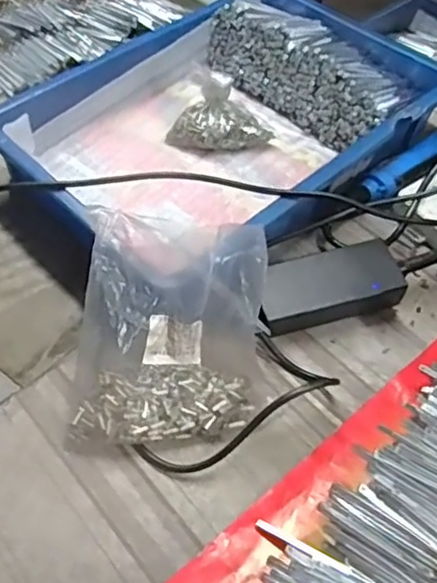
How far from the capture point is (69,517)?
17.92 inches

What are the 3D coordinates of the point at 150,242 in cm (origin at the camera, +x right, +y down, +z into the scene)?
(-5.1, -3.7, 46.9)

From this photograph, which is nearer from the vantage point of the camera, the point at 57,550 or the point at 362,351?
the point at 57,550

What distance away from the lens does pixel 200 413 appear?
0.498 meters

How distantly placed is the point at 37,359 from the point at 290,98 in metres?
0.405

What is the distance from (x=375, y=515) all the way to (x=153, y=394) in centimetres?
17.9

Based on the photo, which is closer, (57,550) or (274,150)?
(57,550)

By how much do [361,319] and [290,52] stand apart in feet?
1.006

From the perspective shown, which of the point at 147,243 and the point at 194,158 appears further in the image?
the point at 194,158

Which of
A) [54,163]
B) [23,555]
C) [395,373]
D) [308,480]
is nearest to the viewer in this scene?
[23,555]

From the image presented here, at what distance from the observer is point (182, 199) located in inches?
25.05

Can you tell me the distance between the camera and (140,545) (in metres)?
0.450

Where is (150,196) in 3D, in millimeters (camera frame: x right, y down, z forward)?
(-70, -98, 634)

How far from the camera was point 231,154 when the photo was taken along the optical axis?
0.680 meters

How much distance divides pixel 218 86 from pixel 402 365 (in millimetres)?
333

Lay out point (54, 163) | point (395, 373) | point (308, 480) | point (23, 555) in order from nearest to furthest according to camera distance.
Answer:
point (23, 555) → point (308, 480) → point (395, 373) → point (54, 163)

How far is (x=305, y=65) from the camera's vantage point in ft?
2.227

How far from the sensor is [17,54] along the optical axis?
0.759 m

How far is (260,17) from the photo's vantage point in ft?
2.304

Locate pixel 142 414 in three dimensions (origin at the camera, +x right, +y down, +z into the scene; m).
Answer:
(-0.060, 0.095, 0.490)

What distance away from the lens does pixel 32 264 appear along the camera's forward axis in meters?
0.586

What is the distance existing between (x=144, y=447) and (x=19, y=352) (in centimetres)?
13.7

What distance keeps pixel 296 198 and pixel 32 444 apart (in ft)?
0.988
